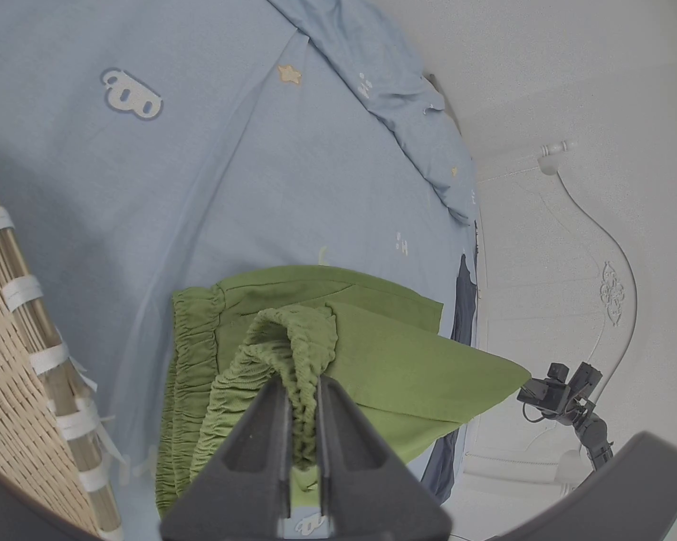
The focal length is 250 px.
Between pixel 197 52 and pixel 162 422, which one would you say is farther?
pixel 197 52

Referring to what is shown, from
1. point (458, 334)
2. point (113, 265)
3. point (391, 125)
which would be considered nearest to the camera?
point (113, 265)

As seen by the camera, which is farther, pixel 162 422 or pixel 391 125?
pixel 391 125

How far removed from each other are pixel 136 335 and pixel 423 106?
63.7 centimetres

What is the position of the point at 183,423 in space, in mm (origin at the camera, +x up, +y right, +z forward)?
(-95, -90, 118)

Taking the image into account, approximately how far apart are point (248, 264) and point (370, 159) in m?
0.276

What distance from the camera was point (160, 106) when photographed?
127 millimetres

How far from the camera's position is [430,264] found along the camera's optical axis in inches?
20.89

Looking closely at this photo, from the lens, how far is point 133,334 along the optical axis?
114mm

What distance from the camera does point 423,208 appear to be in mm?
536

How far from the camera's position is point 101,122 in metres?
0.096

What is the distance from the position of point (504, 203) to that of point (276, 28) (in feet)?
3.858

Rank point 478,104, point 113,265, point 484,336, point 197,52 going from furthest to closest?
1. point 478,104
2. point 484,336
3. point 197,52
4. point 113,265

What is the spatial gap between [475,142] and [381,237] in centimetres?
140.1

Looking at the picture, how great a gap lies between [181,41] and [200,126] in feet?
0.317

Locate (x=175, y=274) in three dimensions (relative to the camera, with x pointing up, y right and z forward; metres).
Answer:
(-0.004, -0.105, 0.138)

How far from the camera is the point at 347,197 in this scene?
0.302 meters

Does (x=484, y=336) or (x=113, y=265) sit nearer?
(x=113, y=265)

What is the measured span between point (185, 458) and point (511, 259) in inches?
46.74

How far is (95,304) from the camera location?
0.098 meters

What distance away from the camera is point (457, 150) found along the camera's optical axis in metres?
0.661

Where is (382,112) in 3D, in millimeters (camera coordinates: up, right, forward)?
(288, 88, 400)

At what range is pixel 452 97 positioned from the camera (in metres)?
1.263
